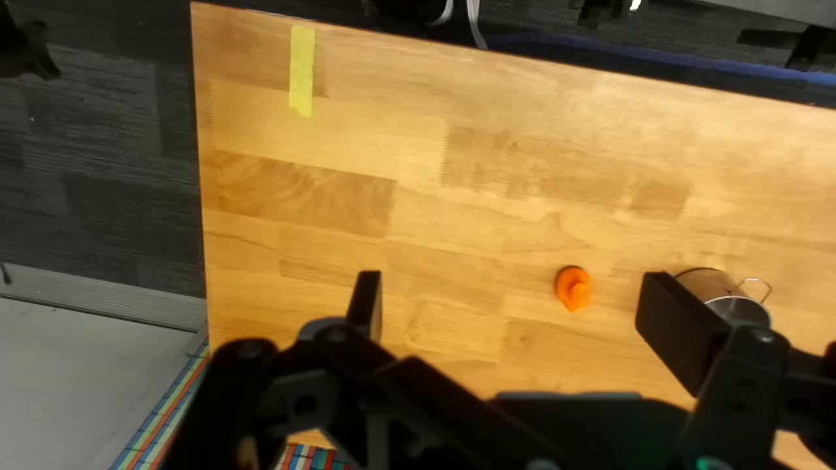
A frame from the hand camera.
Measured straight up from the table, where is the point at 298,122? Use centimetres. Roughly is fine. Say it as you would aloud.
zero centimetres

